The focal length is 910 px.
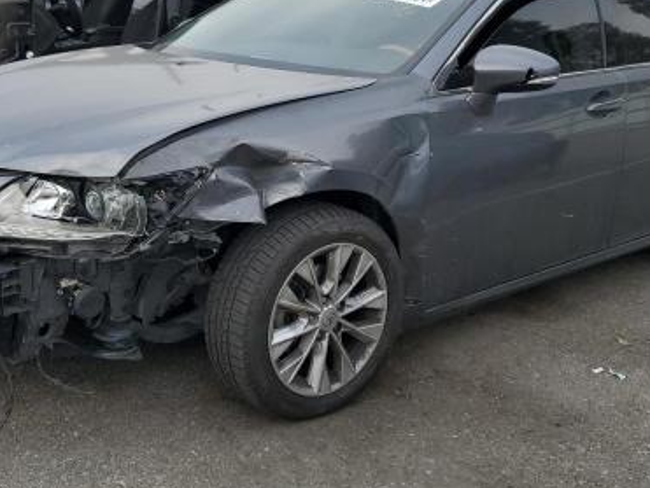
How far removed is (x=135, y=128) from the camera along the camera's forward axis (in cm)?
285

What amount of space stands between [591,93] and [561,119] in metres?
0.26

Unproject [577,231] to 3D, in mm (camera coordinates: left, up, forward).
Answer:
(-1095, 57, 4018)

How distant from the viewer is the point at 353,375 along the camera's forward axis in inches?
129

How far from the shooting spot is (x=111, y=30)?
6.42m

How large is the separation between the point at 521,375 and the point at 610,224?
3.09 feet

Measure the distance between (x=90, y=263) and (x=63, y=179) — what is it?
0.89 feet

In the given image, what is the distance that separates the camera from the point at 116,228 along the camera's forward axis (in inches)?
108

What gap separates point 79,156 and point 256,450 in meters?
1.12

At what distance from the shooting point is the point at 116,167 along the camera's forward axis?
270 centimetres

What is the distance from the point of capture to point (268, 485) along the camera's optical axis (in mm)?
2849

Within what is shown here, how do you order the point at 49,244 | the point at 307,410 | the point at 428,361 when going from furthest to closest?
the point at 428,361, the point at 307,410, the point at 49,244

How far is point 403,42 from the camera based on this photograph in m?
3.54

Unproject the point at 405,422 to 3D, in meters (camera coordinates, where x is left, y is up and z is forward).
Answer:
(-0.28, -0.63, 3.28)

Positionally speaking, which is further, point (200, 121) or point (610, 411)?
point (610, 411)

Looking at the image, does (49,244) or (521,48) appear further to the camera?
(521,48)

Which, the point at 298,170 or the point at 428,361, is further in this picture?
the point at 428,361

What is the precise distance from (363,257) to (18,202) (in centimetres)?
117

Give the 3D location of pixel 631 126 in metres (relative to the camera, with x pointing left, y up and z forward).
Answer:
(-1.38, 0.53, 4.13)

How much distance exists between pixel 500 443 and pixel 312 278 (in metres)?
0.85

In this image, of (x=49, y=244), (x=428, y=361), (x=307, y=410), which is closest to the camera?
(x=49, y=244)

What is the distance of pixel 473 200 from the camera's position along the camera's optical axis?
11.4 feet

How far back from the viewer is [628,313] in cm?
441
